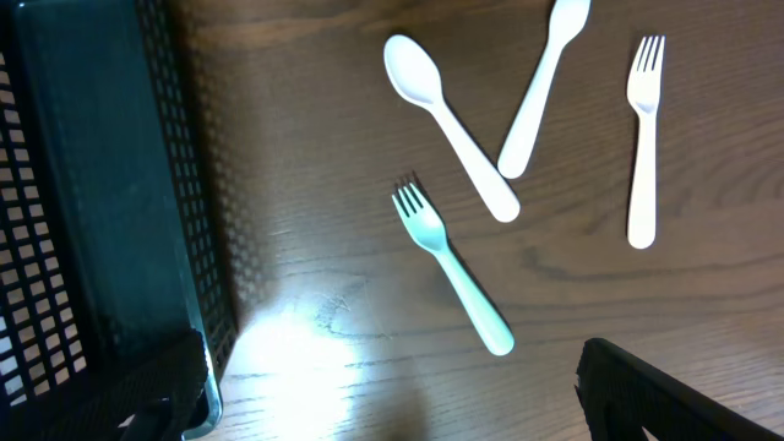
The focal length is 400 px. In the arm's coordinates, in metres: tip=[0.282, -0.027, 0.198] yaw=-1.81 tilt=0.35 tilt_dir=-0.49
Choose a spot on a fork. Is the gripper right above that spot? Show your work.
Fork: at (423, 222)
Where the gripper would land: (364, 238)
Gap right in the image ≈ 0.044 m
Gap up in the image ≈ 0.013 m
Image right, in the arm's axes = (cos(yaw), sin(yaw)) = (cos(-1.81), sin(-1.81)) = (-0.237, -0.972)
Image up, in the arm's axes = (-sin(yaw), cos(yaw)) = (0.972, -0.237)
Move = gap right × image right + gap up × image up = 0.044 × (-0.237, -0.972) + 0.013 × (0.972, -0.237) = (0.002, -0.046) m
Target = tip + move = (0.282, -0.027) + (0.002, -0.046) = (0.284, -0.073) m
Distance to move = √(0.002² + (-0.046)²) = 0.046 m
Lined up (within 0.02 m)? 0.046 ≥ 0.02, so no
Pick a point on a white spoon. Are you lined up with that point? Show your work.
White spoon: at (412, 71)
Where the gripper would land: (364, 238)
Gap right in the image ≈ 0.033 m
Gap up in the image ≈ 0.121 m
Image right, in the arm's axes = (cos(yaw), sin(yaw)) = (cos(-1.81), sin(-1.81)) = (-0.237, -0.972)
Image up, in the arm's axes = (-sin(yaw), cos(yaw)) = (0.972, -0.237)
Move = gap right × image right + gap up × image up = 0.033 × (-0.237, -0.972) + 0.121 × (0.972, -0.237) = (0.110, -0.061) m
Target = tip + move = (0.282, -0.027) + (0.110, -0.061) = (0.392, -0.088) m
Distance to move = √(0.110² + (-0.061)²) = 0.126 m
Lined up (within 0.02 m)? 0.126 ≥ 0.02, so no
